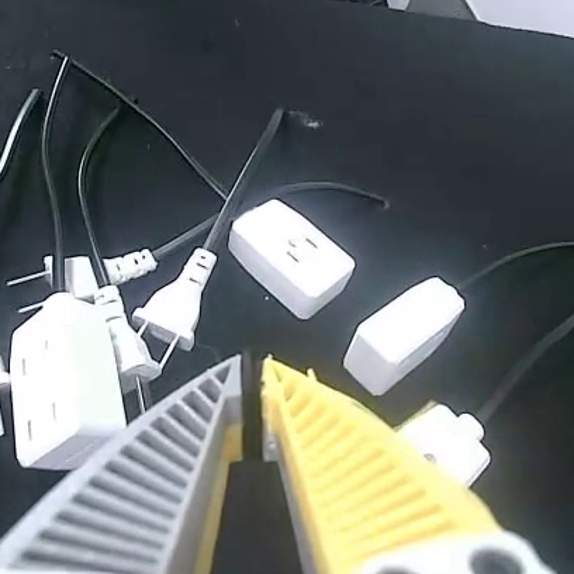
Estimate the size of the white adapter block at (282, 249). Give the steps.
True span ≈ 5.0 cm
Endpoints: (244, 215), (334, 296)
Apparent span = √((334 − 244)² + (296 − 215)²) = 121 px
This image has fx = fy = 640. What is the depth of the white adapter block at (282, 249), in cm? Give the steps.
Depth = focal length × true span / apparent span = 640 × 5.0 / 121 = 26.4 cm
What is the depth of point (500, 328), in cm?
28.8
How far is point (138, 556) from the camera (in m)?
0.075
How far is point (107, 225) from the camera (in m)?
0.262
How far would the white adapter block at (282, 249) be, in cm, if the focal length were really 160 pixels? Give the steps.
Depth = focal length × true span / apparent span = 160 × 5.0 / 121 = 6.6 cm
